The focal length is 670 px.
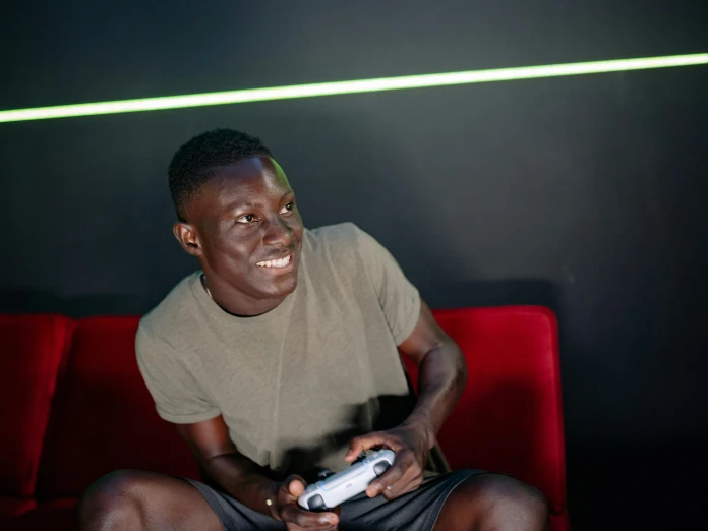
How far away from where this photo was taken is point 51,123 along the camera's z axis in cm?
221

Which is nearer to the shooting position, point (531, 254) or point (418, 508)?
point (418, 508)

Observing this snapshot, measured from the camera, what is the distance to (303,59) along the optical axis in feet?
6.76

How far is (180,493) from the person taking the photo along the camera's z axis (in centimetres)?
135

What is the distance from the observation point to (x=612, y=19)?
1933mm

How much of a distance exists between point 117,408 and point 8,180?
0.92 metres

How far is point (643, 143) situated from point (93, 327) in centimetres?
171

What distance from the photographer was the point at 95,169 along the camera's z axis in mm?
2206

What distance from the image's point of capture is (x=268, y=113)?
2099 millimetres

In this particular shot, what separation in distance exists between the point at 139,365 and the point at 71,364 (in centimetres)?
58

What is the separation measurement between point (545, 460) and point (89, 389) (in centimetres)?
128

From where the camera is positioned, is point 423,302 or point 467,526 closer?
point 467,526

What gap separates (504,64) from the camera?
1.98 metres

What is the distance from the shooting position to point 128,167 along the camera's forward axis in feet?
7.18

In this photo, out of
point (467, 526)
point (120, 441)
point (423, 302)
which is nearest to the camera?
point (467, 526)

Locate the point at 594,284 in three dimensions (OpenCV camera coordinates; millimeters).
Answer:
(727, 57, 2035)

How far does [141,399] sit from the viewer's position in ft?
6.23

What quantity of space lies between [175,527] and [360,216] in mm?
1093

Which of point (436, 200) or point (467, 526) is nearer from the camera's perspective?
point (467, 526)

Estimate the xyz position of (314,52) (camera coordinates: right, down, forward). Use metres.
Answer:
(-0.12, -0.65, 2.05)

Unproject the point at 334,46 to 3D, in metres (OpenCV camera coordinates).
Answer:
(-0.06, -0.67, 2.04)

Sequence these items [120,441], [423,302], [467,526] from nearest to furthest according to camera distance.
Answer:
[467,526] → [423,302] → [120,441]

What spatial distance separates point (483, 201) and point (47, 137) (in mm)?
1443
